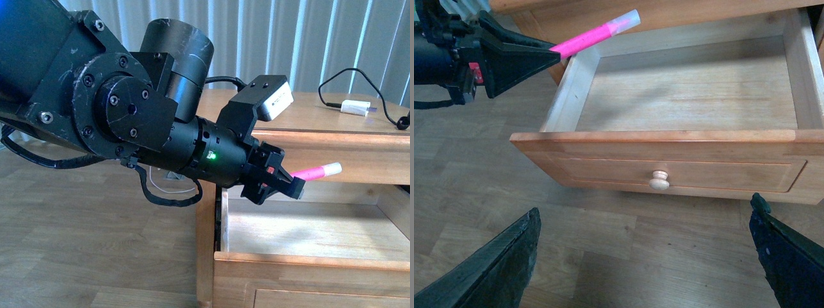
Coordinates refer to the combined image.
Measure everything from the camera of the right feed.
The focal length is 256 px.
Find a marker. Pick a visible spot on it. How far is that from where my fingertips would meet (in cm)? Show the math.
Where the fingertips would meet: pixel (639, 214), depth ~ 10.0 cm
Marker: pixel (596, 33), depth ~ 27.1 cm
Ahead = object depth - fingertip depth = 27.1 - 10.0 = 17.1 cm
Right of the fingertips ~ -3.2 cm
Down from the fingertips ~ -15.4 cm
Total distance = sqrt(ahead**2 + right**2 + down**2) = sqrt(17.1**2 + (-3.2)**2 + (-15.4)**2) = 23.2 cm
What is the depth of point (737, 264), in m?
0.540
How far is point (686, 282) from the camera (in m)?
0.552
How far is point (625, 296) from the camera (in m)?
0.575
